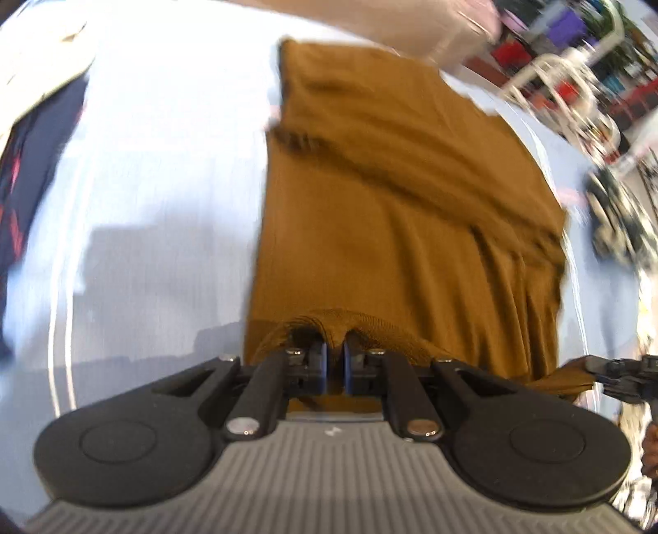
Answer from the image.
**i need the depth for the pale blue striped tabletop at (x=156, y=197)
In centimeters, please.**
18.3 cm.

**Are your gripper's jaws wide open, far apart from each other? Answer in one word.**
No

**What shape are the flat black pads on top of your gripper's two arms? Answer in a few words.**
Round, like discs

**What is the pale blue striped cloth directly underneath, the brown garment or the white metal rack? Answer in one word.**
Garment

**Need depth of point (x=138, y=208) from the camera. In centimeters, please.**
17.5 cm.

**What's the front-to-back distance from the brown knit sweater at (x=395, y=197) to point (x=472, y=133), relative to the camera (centimeters)?**
8.6 cm.

